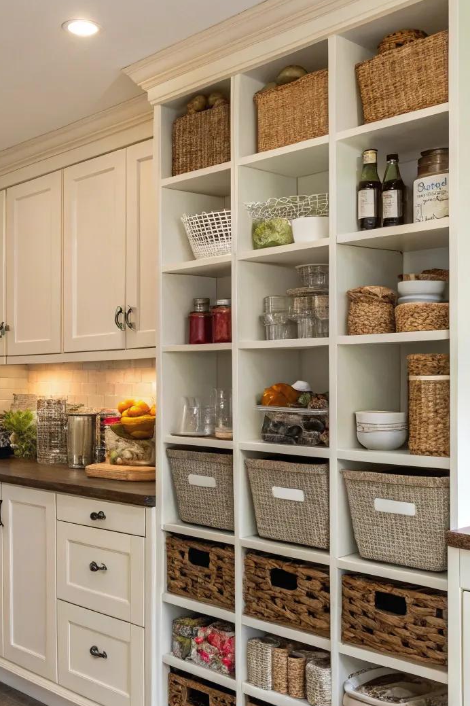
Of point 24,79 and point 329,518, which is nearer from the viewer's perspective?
point 329,518

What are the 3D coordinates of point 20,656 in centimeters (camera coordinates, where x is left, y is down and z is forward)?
(93, 131, 340)

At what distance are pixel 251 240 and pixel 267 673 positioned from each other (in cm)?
139

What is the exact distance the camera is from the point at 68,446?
3.85 m

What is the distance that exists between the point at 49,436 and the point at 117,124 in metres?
1.56

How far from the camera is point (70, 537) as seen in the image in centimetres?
316

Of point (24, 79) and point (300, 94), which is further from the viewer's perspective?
point (24, 79)

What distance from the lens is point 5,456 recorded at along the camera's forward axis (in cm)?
421

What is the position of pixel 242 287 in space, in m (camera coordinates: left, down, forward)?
(-0.02, -0.21, 2.64)

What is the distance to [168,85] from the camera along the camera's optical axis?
9.54 feet

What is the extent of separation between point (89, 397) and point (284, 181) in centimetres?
182

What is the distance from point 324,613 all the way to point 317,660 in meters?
0.18

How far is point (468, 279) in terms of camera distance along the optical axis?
212 centimetres

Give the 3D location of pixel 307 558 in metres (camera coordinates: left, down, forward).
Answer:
(-0.21, 0.61, 2.36)

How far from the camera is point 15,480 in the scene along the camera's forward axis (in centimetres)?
343

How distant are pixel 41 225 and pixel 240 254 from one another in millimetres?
1609

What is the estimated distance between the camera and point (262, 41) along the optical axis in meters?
2.58

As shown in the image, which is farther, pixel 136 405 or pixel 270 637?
pixel 136 405

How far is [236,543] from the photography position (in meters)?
2.58

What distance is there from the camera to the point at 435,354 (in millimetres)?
2172

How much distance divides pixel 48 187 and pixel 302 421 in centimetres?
201
